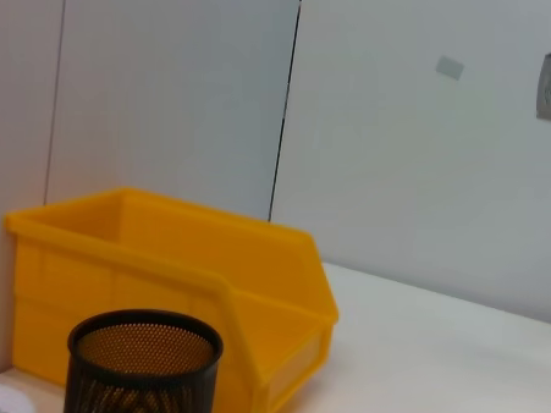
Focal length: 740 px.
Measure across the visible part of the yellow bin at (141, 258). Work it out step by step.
Actual span ≈ 23.8 cm
Edge pixels: (16, 267), (329, 343)
Span in pixels = √((329 − 16)² + (343 − 267)²) = 322 px
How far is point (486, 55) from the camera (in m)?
0.856
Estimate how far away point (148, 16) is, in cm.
65.0
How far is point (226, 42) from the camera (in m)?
0.783
